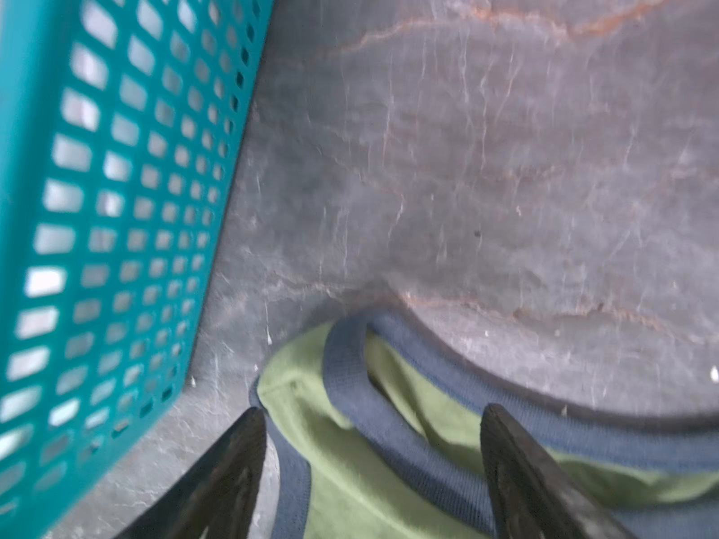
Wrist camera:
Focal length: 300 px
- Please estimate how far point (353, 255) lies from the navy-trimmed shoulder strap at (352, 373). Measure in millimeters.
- The estimated distance from the navy-trimmed shoulder strap at (352, 373) to point (353, 255) is 53 millimeters.
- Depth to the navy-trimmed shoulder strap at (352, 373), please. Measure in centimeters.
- The estimated depth of the navy-trimmed shoulder strap at (352, 373) from the camera is 13.4 centimeters.
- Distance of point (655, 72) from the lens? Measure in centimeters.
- The range from the camera to point (655, 72) is 11.9 centimeters.
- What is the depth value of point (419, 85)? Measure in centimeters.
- Measured from the camera, point (419, 85) is 14.4 centimeters away.
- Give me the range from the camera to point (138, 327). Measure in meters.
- Seen from the camera, point (138, 327) lies at a depth of 0.127 meters.
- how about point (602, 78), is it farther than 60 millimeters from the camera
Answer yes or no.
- Yes
